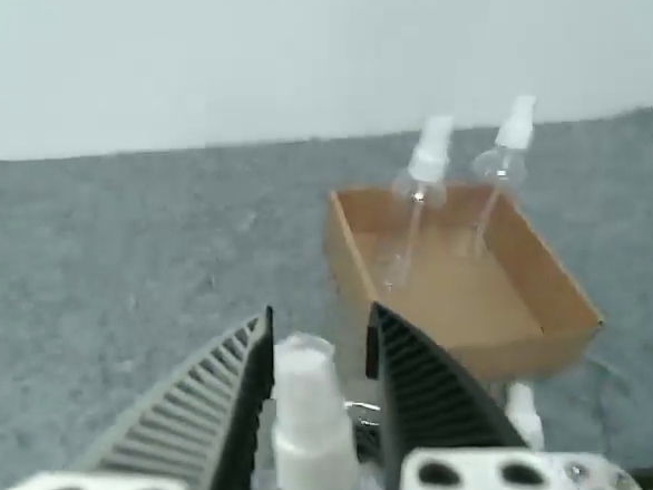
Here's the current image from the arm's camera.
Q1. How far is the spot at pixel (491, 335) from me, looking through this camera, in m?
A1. 0.338 m

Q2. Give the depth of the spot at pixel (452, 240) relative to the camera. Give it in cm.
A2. 39.6 cm

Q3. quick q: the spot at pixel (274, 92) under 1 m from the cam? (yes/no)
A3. yes

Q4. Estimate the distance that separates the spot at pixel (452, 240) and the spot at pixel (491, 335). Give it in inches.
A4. 3.4 in

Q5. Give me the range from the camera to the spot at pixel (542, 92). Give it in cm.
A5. 55.4 cm

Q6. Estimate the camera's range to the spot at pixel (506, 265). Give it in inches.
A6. 14.7 in

